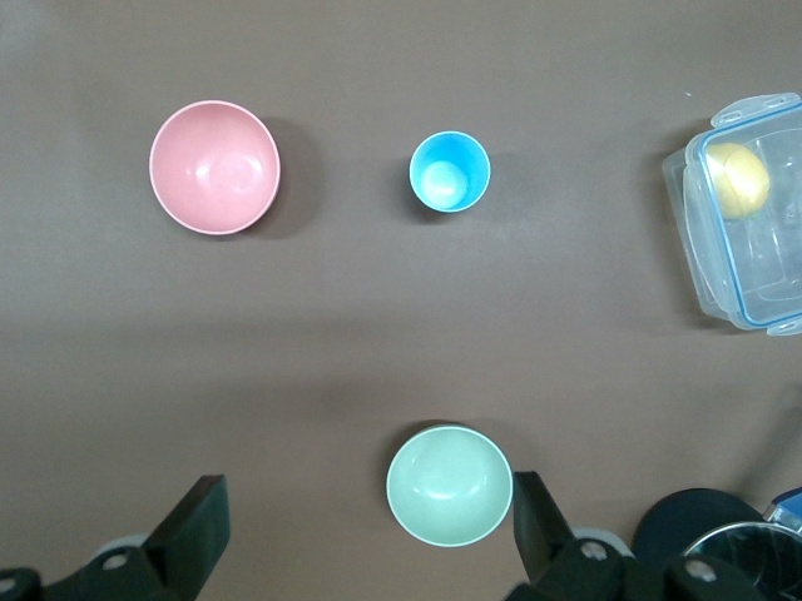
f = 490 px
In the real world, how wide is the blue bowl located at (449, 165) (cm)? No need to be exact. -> I'd estimate 8 cm.
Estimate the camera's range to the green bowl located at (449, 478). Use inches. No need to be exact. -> It's roughly 22 in from the lens.
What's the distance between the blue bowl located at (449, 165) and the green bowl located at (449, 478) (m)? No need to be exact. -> Roughly 0.36 m in a straight line.
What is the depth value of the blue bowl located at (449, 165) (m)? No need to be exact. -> Approximately 0.53 m.
